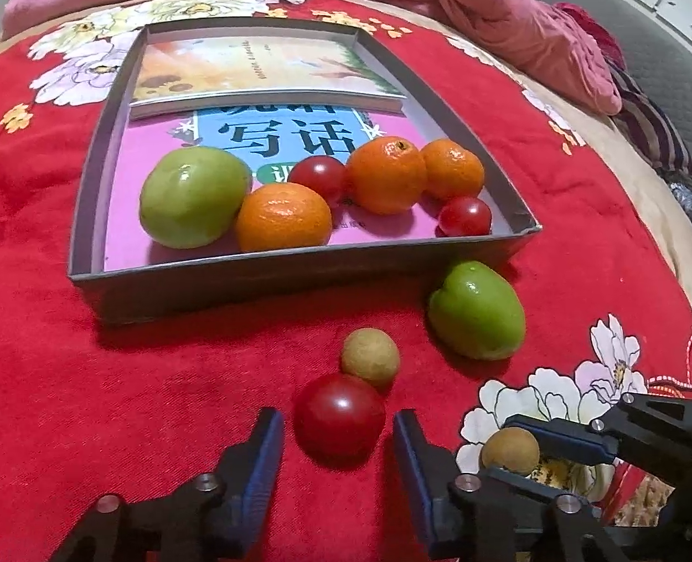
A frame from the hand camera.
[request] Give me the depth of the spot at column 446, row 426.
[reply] 13.6 centimetres
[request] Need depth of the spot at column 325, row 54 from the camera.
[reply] 27.7 centimetres
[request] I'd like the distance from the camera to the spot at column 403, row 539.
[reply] 10.5 centimetres
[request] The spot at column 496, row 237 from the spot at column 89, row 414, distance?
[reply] 19.0 centimetres
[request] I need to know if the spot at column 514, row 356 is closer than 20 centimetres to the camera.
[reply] yes
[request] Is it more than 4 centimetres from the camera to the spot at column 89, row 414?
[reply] yes
